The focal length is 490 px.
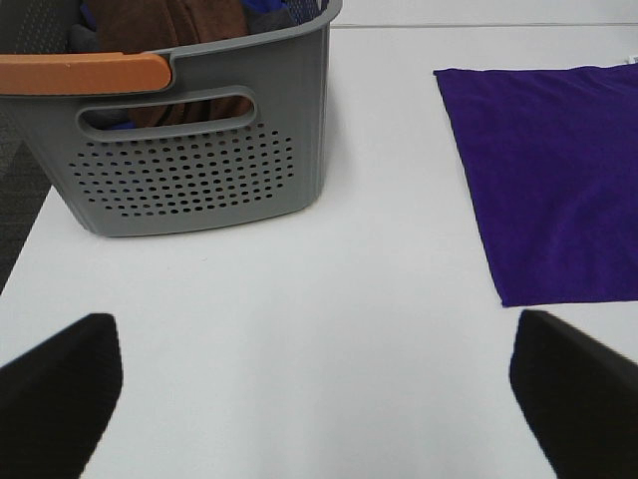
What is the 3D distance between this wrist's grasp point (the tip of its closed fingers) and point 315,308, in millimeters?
280

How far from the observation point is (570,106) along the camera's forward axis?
0.56 m

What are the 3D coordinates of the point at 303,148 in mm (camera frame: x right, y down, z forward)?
(-11, -55, 391)

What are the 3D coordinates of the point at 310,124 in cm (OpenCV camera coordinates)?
(-0.5, -7.1, 37.5)

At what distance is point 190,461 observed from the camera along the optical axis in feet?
1.07

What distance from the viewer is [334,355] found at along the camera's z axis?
1.220 feet

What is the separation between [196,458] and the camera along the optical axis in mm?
326

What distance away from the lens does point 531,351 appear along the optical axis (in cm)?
11.2

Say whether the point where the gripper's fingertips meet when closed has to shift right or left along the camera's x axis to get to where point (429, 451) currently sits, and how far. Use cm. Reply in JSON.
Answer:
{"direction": "right", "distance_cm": 7.4}

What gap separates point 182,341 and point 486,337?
0.23m

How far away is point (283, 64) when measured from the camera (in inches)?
12.55

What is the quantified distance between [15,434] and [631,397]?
101 millimetres

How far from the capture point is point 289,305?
0.40 m

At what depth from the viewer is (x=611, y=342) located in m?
0.38

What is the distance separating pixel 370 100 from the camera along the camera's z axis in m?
0.58

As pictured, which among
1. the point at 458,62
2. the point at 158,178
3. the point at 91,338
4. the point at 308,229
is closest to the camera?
the point at 91,338

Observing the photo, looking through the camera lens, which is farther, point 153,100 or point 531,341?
point 153,100

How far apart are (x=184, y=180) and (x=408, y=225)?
0.667ft

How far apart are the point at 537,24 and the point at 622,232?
36.4 centimetres

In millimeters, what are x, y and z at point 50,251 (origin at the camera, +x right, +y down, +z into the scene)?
(-234, 30, 436)

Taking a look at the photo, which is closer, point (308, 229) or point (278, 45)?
point (278, 45)

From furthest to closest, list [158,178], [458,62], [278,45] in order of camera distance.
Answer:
[458,62] → [158,178] → [278,45]

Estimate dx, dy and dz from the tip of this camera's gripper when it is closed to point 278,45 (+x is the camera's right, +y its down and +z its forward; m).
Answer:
(-0.024, -0.138, 0.185)

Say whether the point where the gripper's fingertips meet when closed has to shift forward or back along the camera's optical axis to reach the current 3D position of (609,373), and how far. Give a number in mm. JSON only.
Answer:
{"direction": "back", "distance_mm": 33}

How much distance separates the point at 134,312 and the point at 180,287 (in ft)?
0.13

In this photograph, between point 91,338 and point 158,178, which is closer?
point 91,338

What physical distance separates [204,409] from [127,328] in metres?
0.09
